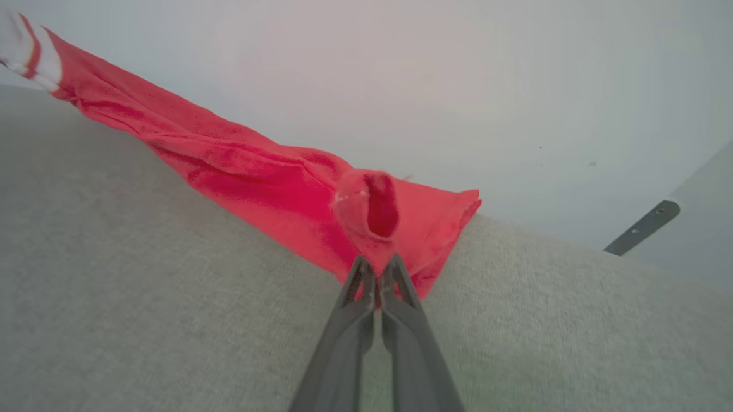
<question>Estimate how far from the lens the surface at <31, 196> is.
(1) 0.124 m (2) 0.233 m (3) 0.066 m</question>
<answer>(2) 0.233 m</answer>
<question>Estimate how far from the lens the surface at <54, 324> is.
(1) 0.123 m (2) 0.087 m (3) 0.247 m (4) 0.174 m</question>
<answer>(4) 0.174 m</answer>
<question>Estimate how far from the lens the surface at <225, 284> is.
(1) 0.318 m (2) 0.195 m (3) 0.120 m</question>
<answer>(2) 0.195 m</answer>
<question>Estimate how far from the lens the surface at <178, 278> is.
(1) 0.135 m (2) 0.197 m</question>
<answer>(2) 0.197 m</answer>
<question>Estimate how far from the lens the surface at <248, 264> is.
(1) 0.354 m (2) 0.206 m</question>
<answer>(2) 0.206 m</answer>
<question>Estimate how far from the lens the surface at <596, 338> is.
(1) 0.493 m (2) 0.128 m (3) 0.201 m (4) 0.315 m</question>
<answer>(3) 0.201 m</answer>
